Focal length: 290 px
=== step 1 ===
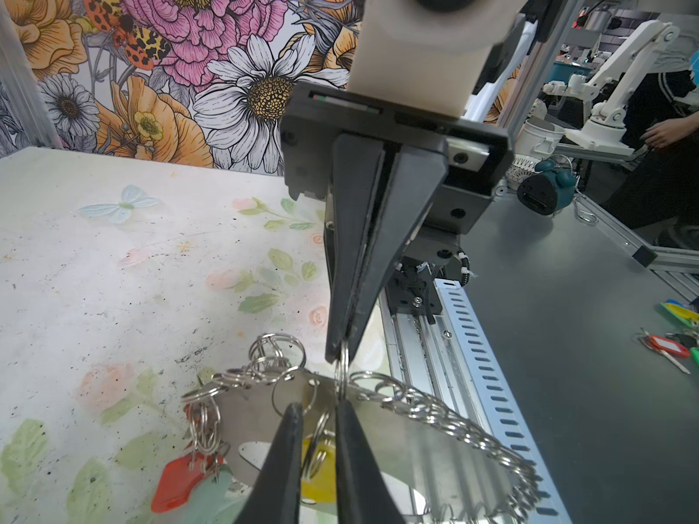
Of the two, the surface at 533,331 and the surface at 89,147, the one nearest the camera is the surface at 533,331.
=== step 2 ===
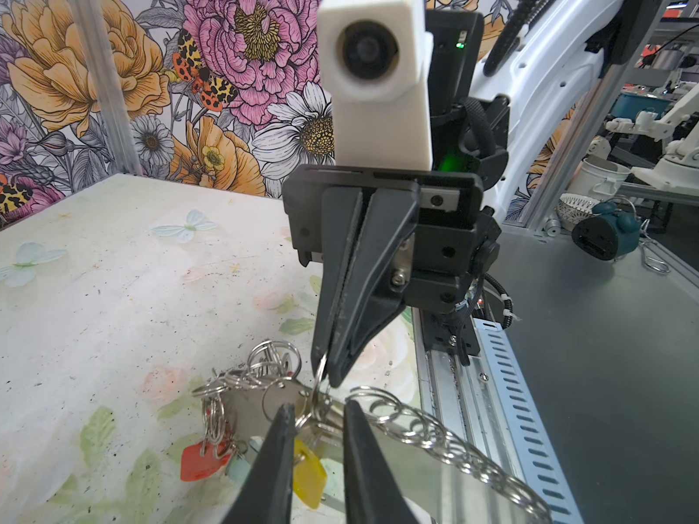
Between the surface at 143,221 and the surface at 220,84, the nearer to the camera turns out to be the surface at 143,221.
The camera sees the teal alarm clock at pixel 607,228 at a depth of 61 cm.
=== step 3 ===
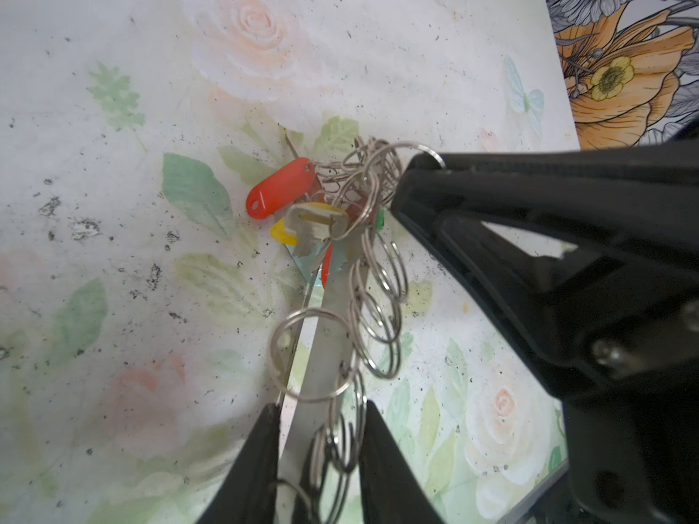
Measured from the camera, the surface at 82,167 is 13 cm away.
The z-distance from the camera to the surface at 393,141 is 26 cm.
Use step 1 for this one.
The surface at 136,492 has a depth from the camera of 21 cm.
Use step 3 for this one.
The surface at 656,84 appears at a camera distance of 52 cm.
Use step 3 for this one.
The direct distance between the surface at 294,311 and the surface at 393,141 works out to 17 cm.
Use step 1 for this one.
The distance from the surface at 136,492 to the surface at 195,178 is 49 cm.
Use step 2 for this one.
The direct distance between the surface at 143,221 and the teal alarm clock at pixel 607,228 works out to 89 cm.
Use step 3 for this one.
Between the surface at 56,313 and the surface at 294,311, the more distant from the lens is the surface at 294,311.
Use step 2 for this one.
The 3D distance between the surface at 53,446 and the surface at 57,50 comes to 70 cm.
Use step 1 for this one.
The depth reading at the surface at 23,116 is 56 cm.
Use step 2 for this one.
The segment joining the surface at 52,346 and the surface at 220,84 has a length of 56 cm.
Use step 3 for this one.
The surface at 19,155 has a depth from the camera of 12 cm.
